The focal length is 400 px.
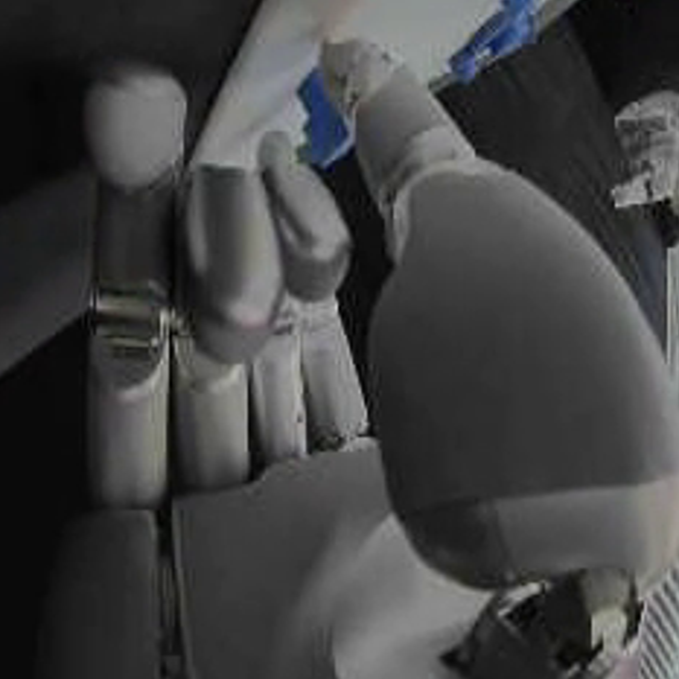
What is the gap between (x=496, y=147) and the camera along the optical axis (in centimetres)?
106.8

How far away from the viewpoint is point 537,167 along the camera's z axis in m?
1.202

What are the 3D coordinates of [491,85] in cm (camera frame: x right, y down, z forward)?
(51.8, -67.4, 113.5)

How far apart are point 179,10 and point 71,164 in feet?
0.154

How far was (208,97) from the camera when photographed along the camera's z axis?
10.7 cm

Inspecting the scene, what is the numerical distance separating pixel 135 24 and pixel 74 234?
0.278 feet

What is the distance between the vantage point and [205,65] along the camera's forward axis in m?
0.090

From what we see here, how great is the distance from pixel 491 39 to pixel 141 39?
0.834 ft

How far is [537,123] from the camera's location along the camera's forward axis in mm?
1272

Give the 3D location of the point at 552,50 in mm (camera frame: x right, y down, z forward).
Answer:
(1070, -1107, 1521)

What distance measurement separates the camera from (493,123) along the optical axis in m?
1.102

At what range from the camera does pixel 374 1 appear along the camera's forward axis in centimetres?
7.2

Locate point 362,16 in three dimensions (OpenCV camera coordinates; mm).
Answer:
(5, -59, 76)

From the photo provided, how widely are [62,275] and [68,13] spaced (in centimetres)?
12.5

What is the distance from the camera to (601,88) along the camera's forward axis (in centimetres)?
186.6

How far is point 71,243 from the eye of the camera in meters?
0.125
